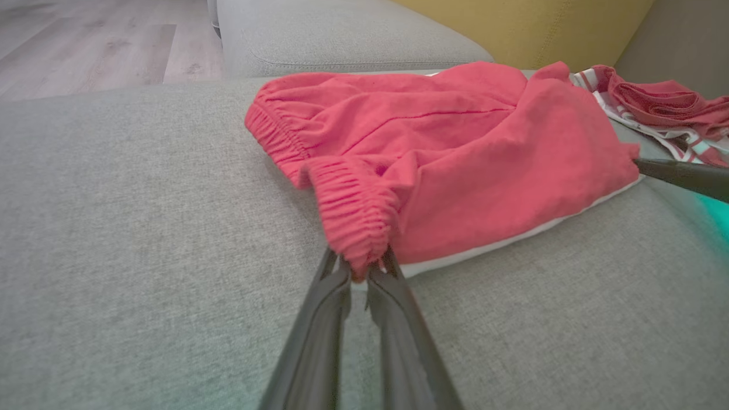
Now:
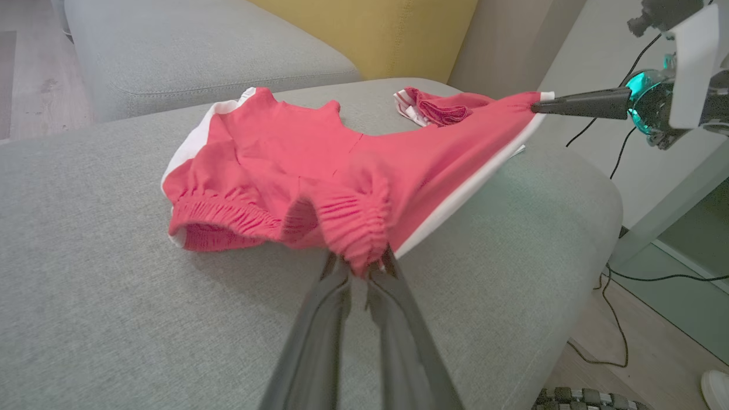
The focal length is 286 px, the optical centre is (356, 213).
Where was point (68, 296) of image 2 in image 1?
[180, 241]
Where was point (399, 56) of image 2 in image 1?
[551, 49]
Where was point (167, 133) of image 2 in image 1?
hidden
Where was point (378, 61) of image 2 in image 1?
[522, 54]
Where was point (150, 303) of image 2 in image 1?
[280, 275]
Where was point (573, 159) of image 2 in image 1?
out of view
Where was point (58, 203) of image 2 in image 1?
[190, 135]
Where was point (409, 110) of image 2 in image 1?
[595, 95]
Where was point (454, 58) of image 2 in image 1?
[616, 58]
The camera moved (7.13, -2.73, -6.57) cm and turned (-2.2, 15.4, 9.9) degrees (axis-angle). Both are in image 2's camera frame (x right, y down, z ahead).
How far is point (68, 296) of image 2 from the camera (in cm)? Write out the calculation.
Same point in image 1: (180, 241)
Lens distortion: too large to triangulate
Estimated depth ≈ 17.2 cm
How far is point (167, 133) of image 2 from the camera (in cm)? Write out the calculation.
Same point in image 1: hidden, so can't triangulate
Estimated depth ≈ 31.6 cm
